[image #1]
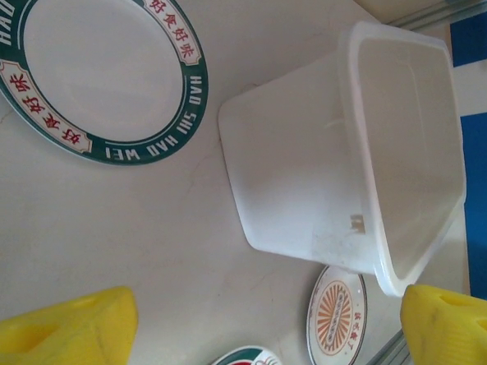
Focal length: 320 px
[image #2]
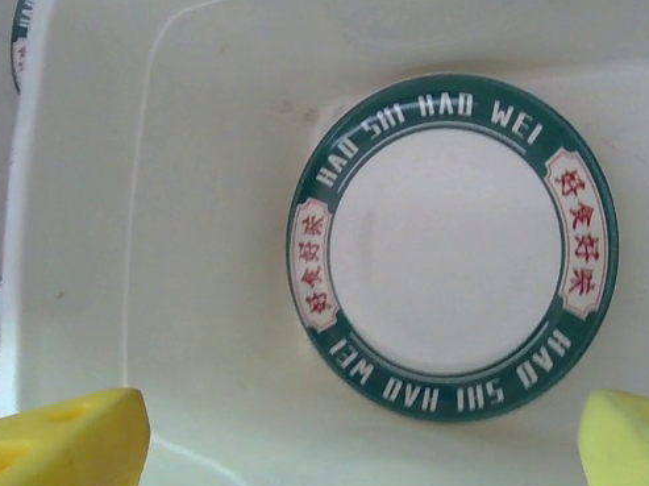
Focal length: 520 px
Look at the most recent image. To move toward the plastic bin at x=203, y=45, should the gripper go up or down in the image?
up
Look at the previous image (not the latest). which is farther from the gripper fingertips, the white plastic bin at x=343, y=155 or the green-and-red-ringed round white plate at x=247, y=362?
the green-and-red-ringed round white plate
